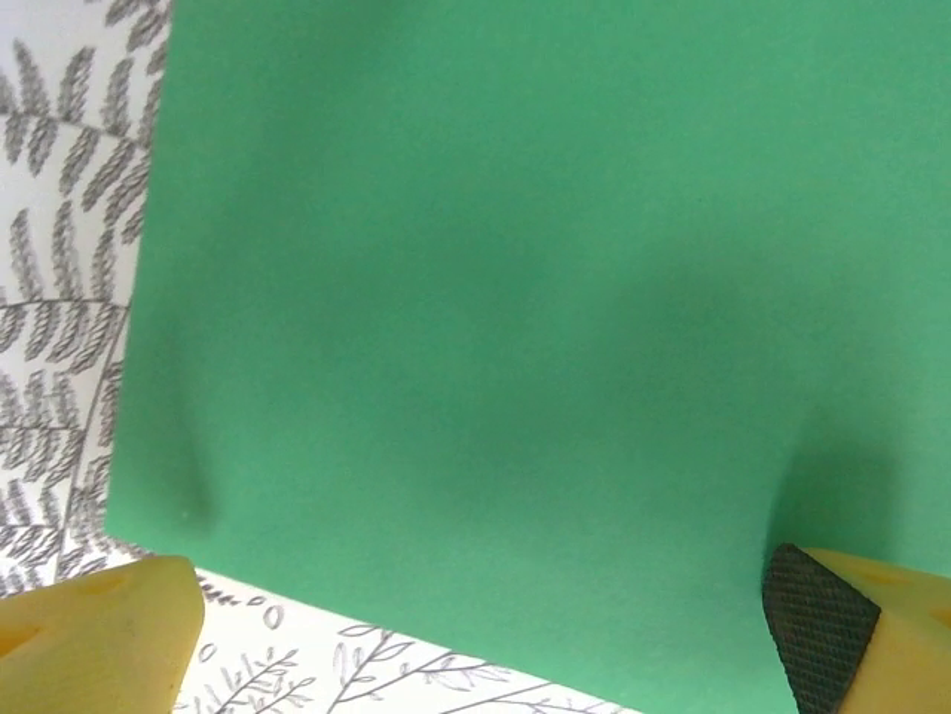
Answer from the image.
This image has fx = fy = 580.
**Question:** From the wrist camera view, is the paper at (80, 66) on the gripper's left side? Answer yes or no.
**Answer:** yes

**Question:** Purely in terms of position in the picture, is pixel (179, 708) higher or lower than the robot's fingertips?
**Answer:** lower

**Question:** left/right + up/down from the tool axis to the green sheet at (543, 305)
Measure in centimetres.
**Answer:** 0.8 to the right and 4.2 up

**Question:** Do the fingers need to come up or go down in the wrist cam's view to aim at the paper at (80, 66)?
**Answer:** up

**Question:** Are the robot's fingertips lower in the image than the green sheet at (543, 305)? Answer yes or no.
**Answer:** yes

